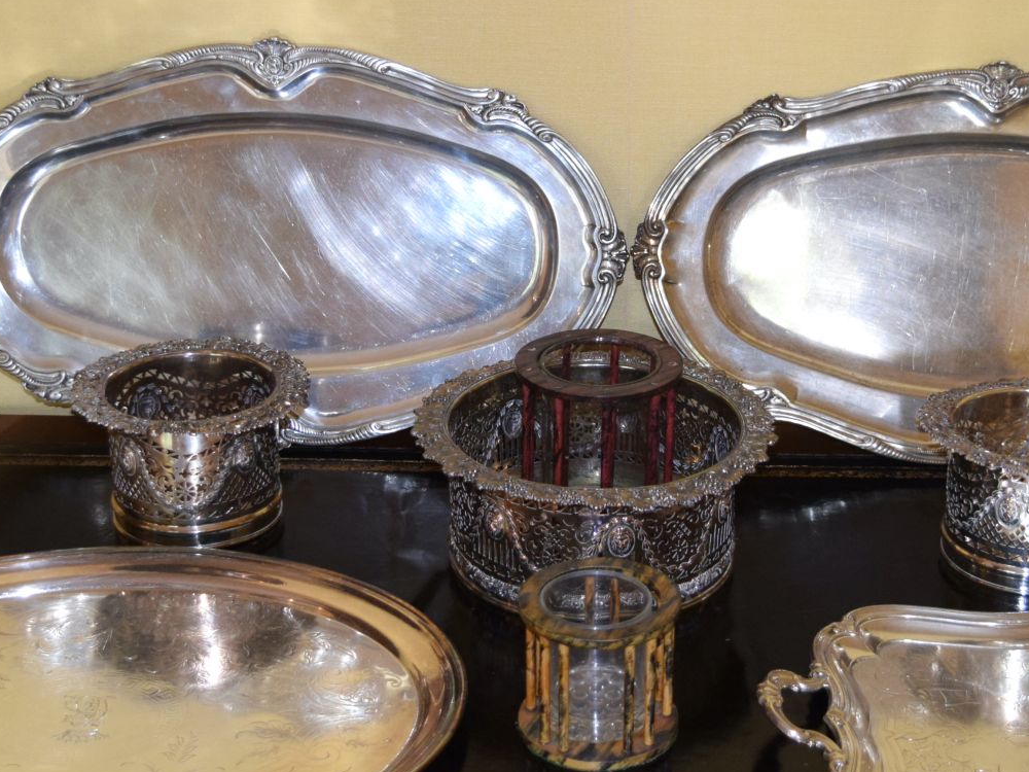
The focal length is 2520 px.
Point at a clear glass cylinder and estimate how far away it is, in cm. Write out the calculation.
Position in the image: (599, 663)
Edge pixels: (597, 769), (599, 558)
Size in the image = sqrt((599 - 597)**2 + (769 - 558)**2) = 211 px
Real size ~ 11.6 cm
Depth = focal length * real size / size in the image = 2520 * 11.6 / 211 = 138.5 cm
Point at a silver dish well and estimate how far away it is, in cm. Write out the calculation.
Position in the image: (590, 514)
Edge pixels: (452, 487), (732, 487)
Size in the image = 732 - 452 = 280 px
Real size ~ 16.5 cm
Depth = focal length * real size / size in the image = 2520 * 16.5 / 280 = 148.5 cm
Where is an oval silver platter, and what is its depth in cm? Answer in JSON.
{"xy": [70, 716], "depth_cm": 142.5}
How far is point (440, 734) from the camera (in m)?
1.38
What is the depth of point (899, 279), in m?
1.69
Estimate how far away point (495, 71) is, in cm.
165.2
